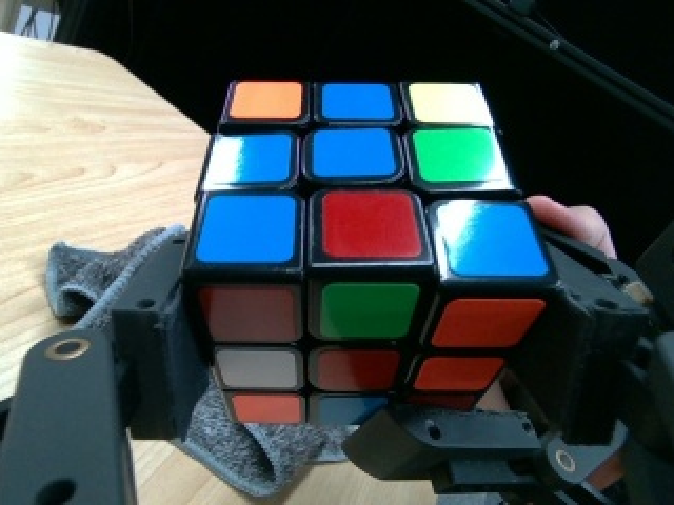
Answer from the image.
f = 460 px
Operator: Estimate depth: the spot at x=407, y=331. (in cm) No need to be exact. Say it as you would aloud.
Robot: eight centimetres
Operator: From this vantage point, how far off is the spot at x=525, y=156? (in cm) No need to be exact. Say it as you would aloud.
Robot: one hundred nine centimetres
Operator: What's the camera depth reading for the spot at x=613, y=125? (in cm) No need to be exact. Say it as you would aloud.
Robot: one hundred two centimetres
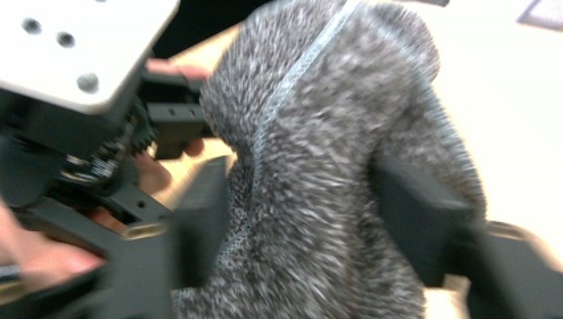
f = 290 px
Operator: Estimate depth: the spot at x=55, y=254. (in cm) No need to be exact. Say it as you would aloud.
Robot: ten centimetres
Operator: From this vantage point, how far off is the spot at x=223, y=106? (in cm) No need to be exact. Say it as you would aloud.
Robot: ten centimetres
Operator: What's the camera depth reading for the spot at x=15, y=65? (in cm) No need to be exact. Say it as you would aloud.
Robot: seven centimetres
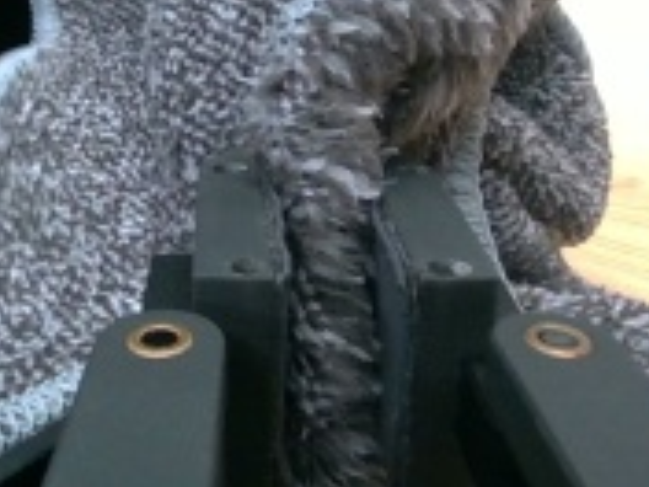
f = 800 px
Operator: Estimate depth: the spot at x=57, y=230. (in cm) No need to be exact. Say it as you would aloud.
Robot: eleven centimetres
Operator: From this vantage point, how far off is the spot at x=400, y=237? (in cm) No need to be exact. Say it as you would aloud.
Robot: eight centimetres
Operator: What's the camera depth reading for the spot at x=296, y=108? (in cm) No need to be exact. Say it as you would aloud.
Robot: nine centimetres
